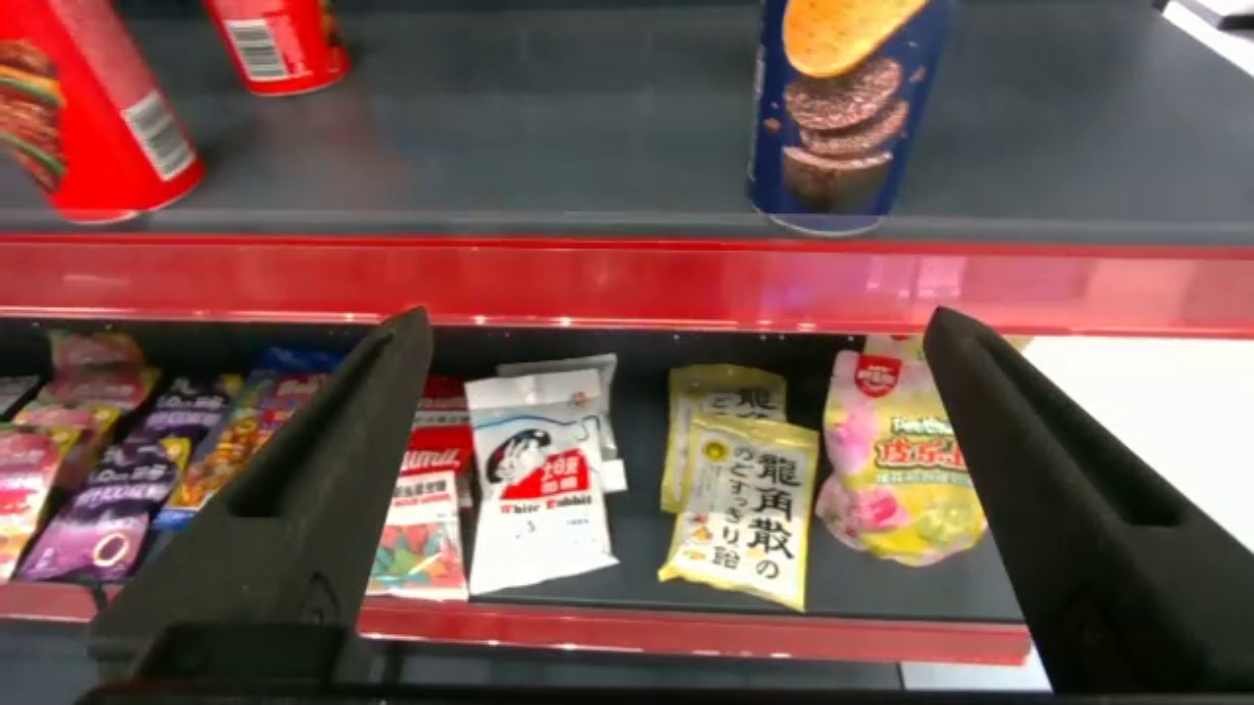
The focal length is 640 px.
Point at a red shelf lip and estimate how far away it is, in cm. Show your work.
Pixel: (868, 284)
Opposite edges: (626, 326), (627, 240)
Size in pixels = sqrt((627 - 626)**2 + (326 - 240)**2) = 86 px
Physical size ~ 3.8 cm
Depth = focal length * physical size / size in pixels = 640 * 3.8 / 86 = 28.3 cm
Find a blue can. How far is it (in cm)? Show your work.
Pixel: (851, 49)
Opposite edges: (756, 104), (920, 121)
Size in pixels = sqrt((920 - 756)**2 + (121 - 104)**2) = 165 px
Physical size ~ 6.2 cm
Depth = focal length * physical size / size in pixels = 640 * 6.2 / 165 = 24.0 cm
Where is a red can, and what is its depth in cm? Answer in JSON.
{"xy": [281, 32], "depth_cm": 36.6}
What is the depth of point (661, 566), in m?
0.595
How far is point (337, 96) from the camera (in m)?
0.396
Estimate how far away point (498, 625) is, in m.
0.591
